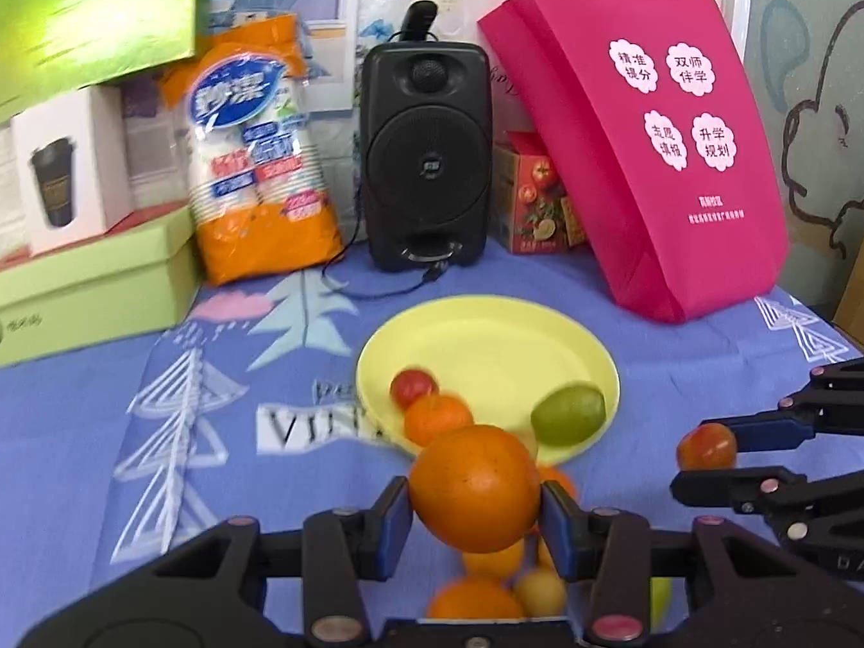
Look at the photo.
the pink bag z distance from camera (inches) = 16.4
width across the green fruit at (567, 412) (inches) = 1.9
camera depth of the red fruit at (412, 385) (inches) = 11.9
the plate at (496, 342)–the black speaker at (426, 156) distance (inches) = 7.4
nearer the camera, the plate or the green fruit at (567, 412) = green fruit
